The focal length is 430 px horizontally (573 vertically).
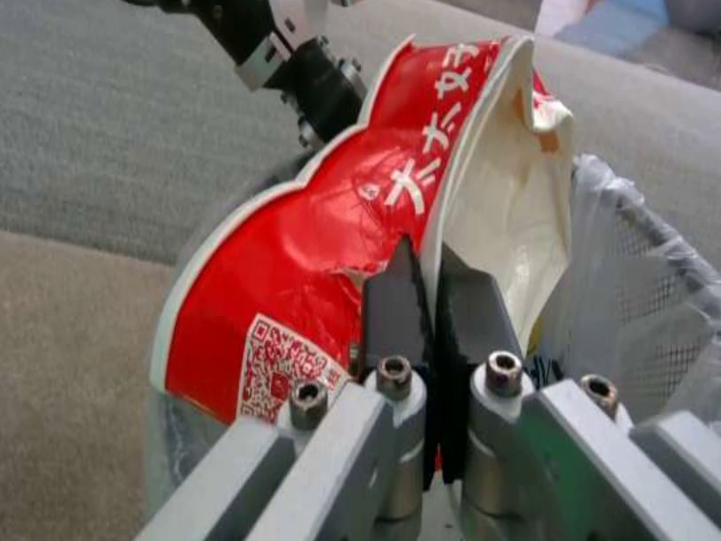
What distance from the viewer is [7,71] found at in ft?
2.782

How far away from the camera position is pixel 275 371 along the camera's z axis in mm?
110

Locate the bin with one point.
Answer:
(664, 284)

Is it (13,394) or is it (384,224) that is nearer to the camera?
(384,224)

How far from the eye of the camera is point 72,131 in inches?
30.09

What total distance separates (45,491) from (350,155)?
391mm

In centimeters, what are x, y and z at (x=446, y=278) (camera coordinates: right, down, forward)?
(2.4, 0.1, 11.4)

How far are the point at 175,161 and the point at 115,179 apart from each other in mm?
102

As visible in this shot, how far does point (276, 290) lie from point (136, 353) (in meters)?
0.434

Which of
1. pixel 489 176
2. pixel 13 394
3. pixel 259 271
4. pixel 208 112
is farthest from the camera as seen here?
pixel 208 112

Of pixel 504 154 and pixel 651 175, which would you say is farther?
pixel 651 175

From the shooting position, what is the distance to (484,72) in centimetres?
15.0

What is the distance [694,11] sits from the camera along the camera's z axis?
158.48 inches

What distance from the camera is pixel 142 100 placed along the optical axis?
0.889m

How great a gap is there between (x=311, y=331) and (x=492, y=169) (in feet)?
0.296

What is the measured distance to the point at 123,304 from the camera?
0.528 metres

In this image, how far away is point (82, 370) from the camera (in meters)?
0.463

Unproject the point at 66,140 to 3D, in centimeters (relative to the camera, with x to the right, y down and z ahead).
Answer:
(-49.3, -16.4, 74.0)
